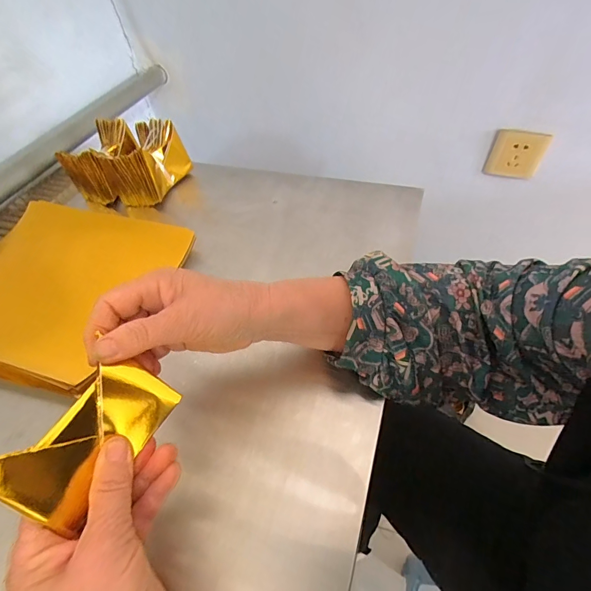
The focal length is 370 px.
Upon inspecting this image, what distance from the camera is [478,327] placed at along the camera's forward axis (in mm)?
314

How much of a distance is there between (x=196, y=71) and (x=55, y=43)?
0.245m

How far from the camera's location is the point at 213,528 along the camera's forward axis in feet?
1.038

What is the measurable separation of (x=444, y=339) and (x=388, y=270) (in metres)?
0.075

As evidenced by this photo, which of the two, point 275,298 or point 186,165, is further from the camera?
point 186,165

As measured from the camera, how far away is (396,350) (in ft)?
0.989

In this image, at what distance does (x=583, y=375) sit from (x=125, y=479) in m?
0.305

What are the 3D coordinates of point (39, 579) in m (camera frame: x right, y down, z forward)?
(-0.126, 0.140, 0.185)

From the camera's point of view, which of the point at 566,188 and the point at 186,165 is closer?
the point at 186,165

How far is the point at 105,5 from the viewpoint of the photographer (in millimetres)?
669

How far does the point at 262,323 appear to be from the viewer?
0.923ft

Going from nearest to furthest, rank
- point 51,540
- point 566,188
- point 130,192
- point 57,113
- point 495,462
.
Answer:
point 51,540
point 495,462
point 130,192
point 57,113
point 566,188

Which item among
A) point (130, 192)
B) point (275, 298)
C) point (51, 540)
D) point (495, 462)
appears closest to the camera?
point (51, 540)

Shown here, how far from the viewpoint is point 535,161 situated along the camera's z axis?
67.9 centimetres

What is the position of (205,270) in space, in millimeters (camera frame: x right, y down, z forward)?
(-109, -30, 456)

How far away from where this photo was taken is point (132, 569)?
0.619 feet

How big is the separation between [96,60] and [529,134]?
78.7 cm

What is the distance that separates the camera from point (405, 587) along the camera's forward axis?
828 millimetres

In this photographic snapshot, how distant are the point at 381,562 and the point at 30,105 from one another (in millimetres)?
1136

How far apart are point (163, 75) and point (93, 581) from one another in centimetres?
84.5

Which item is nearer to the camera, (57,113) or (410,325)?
(410,325)

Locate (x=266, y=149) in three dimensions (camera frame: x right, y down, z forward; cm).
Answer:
(-6.8, -34.9, 89.4)

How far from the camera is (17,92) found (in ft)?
1.891
